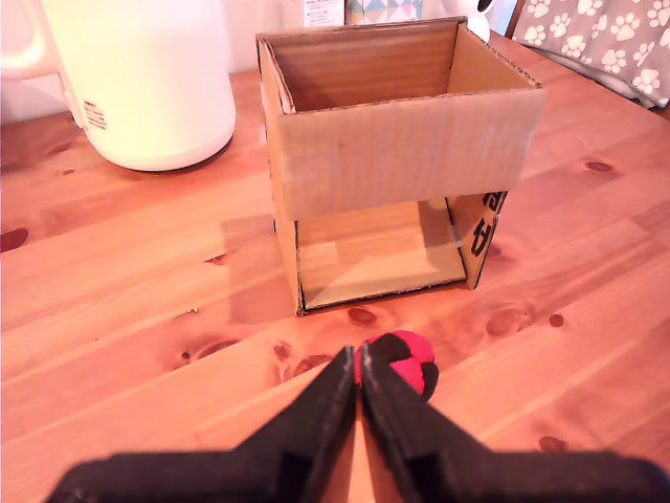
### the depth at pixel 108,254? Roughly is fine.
42 centimeters

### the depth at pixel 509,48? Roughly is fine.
76 centimeters

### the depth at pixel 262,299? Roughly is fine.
39 centimeters

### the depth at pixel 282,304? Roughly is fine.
39 centimeters

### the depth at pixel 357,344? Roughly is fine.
36 centimeters

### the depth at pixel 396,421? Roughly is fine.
9 centimeters

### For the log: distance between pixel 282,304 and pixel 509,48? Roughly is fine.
62 centimeters

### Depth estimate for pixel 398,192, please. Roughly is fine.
30 centimeters

